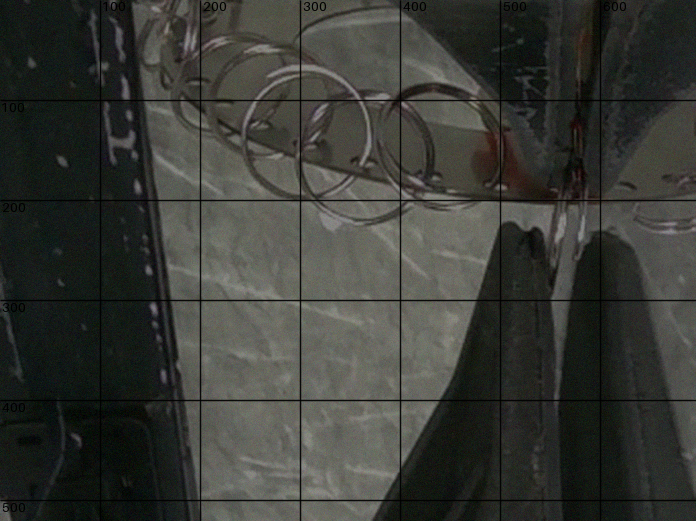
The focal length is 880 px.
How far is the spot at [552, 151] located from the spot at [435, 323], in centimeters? That's roughly 32.3 cm.
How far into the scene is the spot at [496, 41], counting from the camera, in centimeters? Looks like 8.4 cm.
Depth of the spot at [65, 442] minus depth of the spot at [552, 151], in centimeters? By about 31.4 cm.
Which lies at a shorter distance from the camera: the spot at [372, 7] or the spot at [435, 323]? The spot at [372, 7] is closer.
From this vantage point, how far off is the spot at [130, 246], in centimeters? 40.7 cm from the camera.
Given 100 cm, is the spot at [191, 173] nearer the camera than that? Yep.
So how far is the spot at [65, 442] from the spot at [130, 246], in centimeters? Approximately 10.0 cm.
